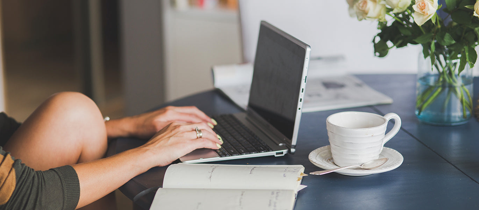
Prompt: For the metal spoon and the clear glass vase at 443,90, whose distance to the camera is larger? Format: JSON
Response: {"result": "clear glass vase"}

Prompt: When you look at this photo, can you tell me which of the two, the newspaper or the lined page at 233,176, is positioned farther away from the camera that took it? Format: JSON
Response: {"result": "newspaper"}

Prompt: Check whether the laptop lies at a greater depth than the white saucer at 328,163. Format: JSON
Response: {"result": true}

